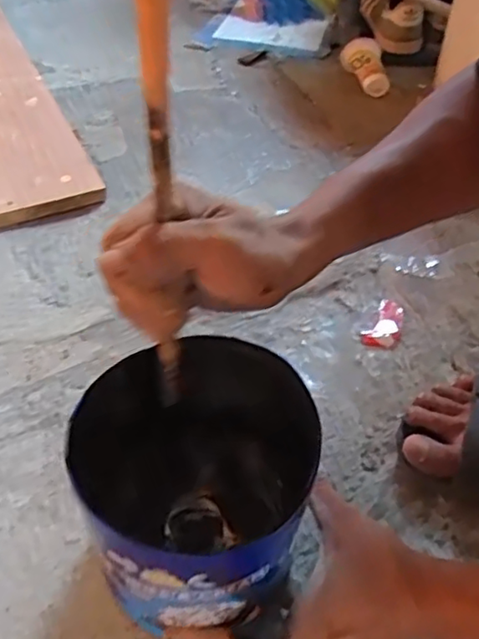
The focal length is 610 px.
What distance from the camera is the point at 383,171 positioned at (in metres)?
0.368

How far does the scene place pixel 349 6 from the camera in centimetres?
105.9

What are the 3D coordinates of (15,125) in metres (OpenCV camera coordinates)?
(-0.313, -0.274, 0.824)

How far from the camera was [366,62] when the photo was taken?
0.986 meters

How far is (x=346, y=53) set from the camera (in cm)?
99.3

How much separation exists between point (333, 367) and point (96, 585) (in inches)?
11.23

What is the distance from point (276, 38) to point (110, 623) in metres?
1.051

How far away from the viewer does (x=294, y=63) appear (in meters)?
1.070

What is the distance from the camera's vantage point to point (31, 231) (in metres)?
0.694

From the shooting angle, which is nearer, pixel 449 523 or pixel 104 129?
pixel 449 523

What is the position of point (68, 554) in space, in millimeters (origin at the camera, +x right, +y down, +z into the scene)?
(-129, 174, 490)

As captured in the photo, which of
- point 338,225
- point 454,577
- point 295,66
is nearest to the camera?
point 338,225

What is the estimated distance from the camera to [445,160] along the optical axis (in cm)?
38.9

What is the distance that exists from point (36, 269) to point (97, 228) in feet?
0.299

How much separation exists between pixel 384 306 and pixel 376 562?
1.021 feet

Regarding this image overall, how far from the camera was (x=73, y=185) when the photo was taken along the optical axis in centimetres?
72.0

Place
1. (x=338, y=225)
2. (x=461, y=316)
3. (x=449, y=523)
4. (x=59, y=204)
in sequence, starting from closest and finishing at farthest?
(x=338, y=225)
(x=449, y=523)
(x=461, y=316)
(x=59, y=204)

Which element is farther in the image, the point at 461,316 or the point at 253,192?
the point at 253,192

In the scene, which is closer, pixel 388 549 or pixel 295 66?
pixel 388 549

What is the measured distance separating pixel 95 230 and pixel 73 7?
0.808m

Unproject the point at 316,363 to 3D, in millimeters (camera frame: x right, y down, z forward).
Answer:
(78, 41, 626)

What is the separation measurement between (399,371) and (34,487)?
34.9 cm

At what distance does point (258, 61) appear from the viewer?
1.065 m
